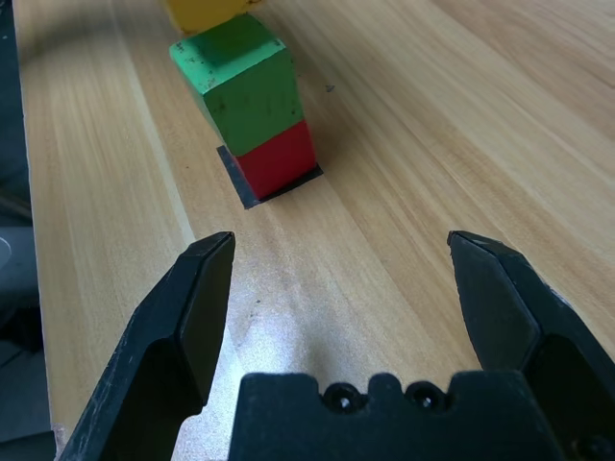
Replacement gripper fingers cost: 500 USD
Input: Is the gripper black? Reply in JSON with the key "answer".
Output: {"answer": "yes"}
Input: What's the camera's distance to the red block at 277,162?
Output: 195 millimetres
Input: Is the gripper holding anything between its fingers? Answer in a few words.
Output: No, it's empty.
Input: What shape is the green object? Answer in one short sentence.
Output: The green object is shaped like a cube.
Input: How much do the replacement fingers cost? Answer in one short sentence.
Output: The replacement gripper fingers cost 500 USD.
